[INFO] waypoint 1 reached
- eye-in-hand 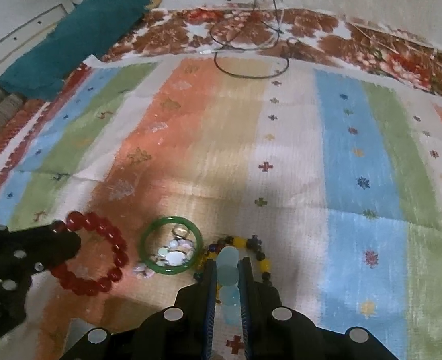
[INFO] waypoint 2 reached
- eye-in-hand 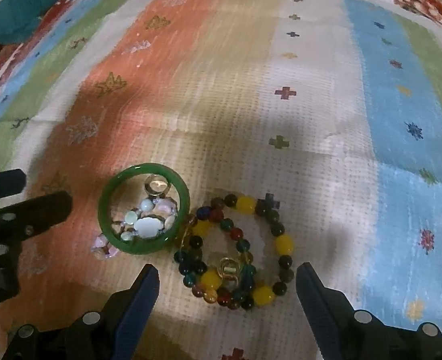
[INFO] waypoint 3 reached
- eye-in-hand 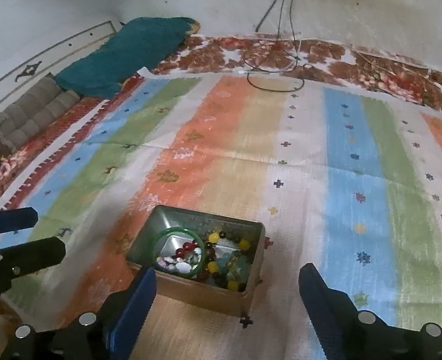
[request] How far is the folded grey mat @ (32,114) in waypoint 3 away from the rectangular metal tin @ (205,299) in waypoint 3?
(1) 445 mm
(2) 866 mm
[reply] 2
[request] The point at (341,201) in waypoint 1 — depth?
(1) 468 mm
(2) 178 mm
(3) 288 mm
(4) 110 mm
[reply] 3
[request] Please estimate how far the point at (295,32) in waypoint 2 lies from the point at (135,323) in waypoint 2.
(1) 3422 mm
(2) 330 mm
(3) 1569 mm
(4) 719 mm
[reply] 2
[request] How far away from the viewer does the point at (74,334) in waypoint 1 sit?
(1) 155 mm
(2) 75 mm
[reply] 1
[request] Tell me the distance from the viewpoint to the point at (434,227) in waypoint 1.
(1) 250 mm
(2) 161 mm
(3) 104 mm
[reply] 1
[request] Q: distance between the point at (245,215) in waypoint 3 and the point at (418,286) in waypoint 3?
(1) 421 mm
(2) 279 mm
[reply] 2
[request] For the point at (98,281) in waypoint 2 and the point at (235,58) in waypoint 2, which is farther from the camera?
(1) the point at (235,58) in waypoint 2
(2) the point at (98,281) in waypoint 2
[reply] 1
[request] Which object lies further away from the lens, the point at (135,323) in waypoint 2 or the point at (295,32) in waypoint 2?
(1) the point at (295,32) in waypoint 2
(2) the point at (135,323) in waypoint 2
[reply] 1
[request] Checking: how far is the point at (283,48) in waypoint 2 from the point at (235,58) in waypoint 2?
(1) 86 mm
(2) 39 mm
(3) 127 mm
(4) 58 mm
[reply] 4
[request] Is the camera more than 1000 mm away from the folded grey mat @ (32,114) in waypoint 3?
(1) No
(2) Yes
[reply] 1
